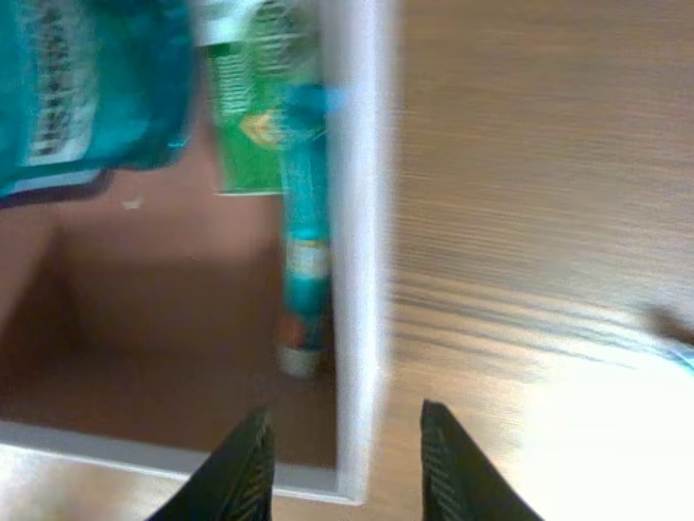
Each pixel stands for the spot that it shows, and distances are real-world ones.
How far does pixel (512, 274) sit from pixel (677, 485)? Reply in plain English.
Approximately 137 millimeters.
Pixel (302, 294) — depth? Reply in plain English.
Pixel (302, 294) sits about 212 millimeters away.
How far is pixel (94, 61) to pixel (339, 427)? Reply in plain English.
The distance is about 169 millimeters.
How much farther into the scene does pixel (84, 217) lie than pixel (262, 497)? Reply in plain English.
Around 172 millimeters deeper.
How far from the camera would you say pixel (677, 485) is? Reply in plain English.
Close to 236 millimeters.
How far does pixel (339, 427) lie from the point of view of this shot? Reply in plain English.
203 millimeters.
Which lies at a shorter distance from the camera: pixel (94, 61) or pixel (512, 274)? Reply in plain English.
The nearer one is pixel (94, 61).
